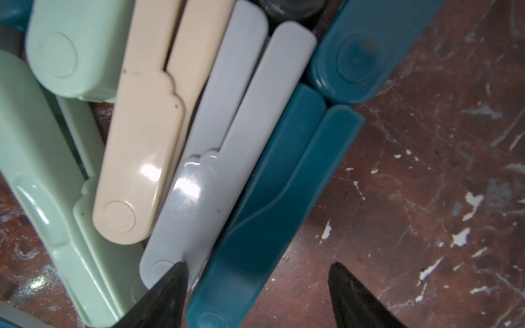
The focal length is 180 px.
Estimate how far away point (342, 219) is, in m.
0.116
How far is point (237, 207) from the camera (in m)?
0.094
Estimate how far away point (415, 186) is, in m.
0.110
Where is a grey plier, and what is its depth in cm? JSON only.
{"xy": [204, 170], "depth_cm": 8.6}
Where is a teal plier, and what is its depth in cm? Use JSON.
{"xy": [264, 199], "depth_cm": 8.7}
